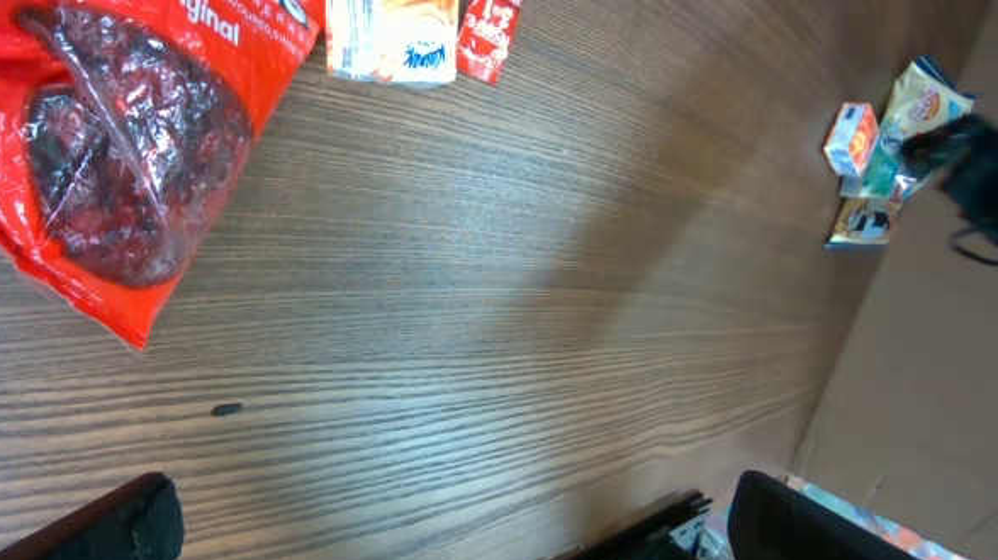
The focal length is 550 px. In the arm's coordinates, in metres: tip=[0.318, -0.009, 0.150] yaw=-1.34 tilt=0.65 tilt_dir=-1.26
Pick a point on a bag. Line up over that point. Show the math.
Bag: at (94, 102)
Going straight down, the gripper lands at: (200, 256)
Offset right in the image ≈ -0.029 m
Offset up in the image ≈ 0.060 m
Image right, in the arm's axes = (cos(yaw), sin(yaw)) = (cos(-1.34), sin(-1.34)) = (0.229, -0.973)
Image up, in the arm's axes = (-sin(yaw), cos(yaw)) = (0.973, 0.229)
Move = offset right × image right + offset up × image up = -0.029 × (0.229, -0.973) + 0.060 × (0.973, 0.229) = (0.052, 0.042) m
Target = tip + move = (0.318, -0.009) + (0.052, 0.042) = (0.370, 0.033) m
Distance to move = √(0.052² + 0.042²) = 0.067 m
Lined up before moving (within 0.02 m)? 0.067 ≥ 0.02, so no
